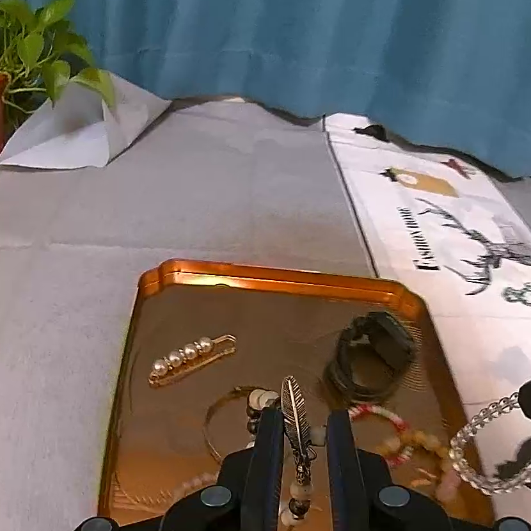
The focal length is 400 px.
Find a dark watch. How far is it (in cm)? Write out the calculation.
Position in the image: (373, 357)
Edges: (337, 391), (403, 325)
Size in the image = sqrt((403 - 337)^2 + (391 - 325)^2) = 93 px
Actual size: about 6.9 cm
Depth = focal length * actual size / size in the image = 400 * 6.9 / 93 = 29.7 cm
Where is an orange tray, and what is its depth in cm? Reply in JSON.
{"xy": [281, 277], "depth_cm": 34.8}
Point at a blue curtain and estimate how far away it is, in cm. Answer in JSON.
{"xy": [309, 12], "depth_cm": 47.0}
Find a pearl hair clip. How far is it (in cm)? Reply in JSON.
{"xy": [190, 357], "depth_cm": 28.0}
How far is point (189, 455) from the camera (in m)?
0.237
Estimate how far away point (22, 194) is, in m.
0.378
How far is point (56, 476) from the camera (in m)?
0.202
